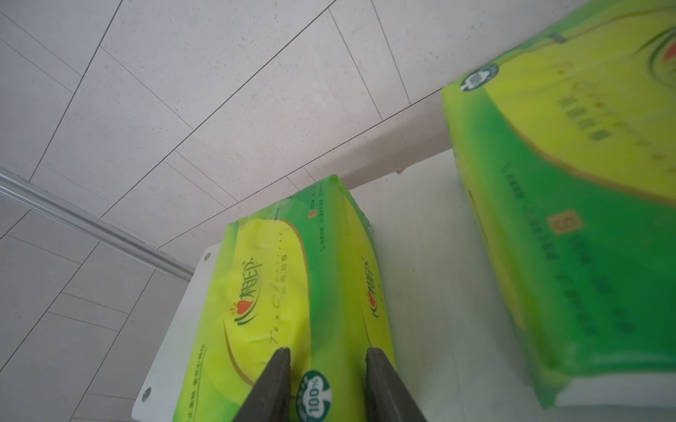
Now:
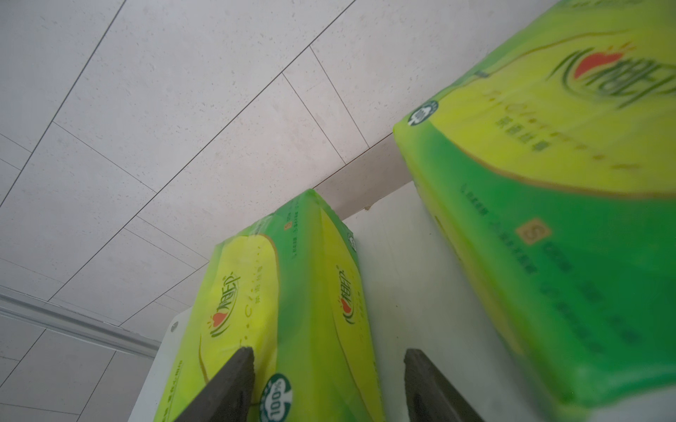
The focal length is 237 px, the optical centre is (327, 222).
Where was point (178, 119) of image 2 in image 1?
[217, 54]
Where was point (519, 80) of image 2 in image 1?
[600, 52]
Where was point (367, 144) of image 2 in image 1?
[407, 100]
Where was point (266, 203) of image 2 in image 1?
[296, 152]
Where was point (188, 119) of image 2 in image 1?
[227, 55]
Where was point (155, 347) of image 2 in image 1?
[189, 273]
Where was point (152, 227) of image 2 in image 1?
[189, 162]
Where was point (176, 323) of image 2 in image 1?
[209, 254]
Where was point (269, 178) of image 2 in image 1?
[302, 127]
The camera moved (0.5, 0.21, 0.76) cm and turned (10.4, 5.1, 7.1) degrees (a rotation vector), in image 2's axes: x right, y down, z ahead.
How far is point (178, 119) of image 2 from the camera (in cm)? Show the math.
Same point in image 1: (217, 54)
Lens distortion: small, but non-square pixels can throw off triangulation
Estimated depth: about 27.6 cm
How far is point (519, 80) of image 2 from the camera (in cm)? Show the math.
Same point in image 1: (600, 52)
Lens distortion: small, but non-square pixels can throw off triangulation
Estimated depth: about 9.0 cm
